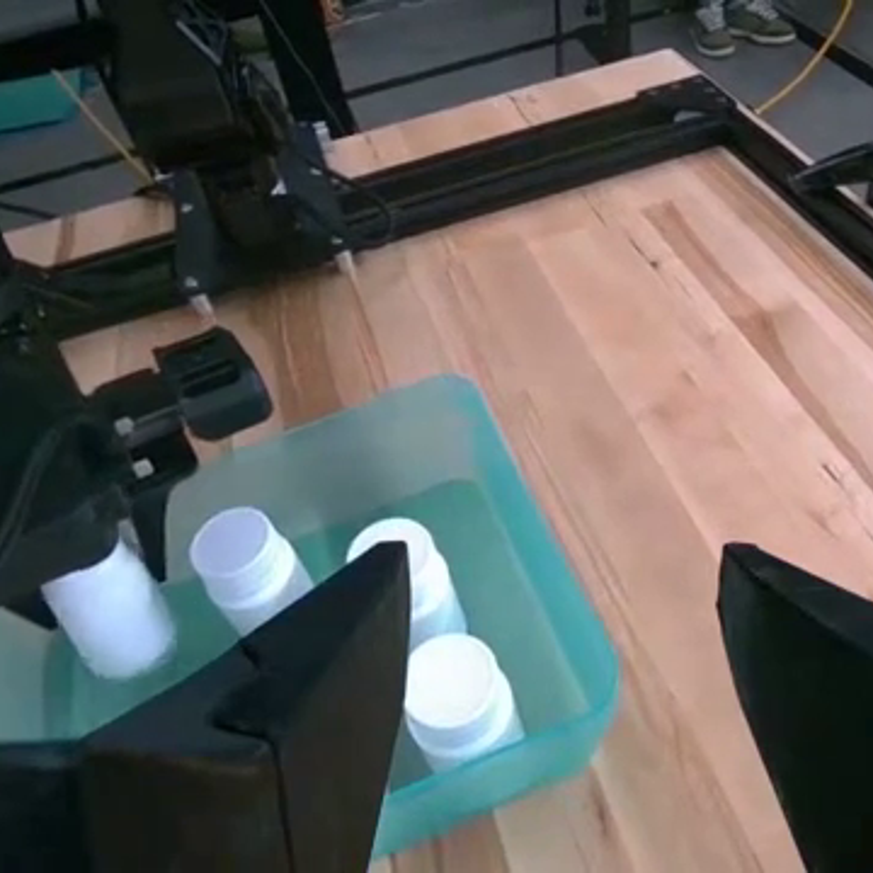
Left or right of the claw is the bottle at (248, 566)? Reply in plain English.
From what I can see, left.
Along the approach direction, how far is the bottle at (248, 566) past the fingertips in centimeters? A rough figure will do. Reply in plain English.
That'd be 19 centimeters.
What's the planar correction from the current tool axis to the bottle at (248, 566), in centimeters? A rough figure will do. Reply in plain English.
It's 12 centimeters left and 11 centimeters down in the gripper's frame.
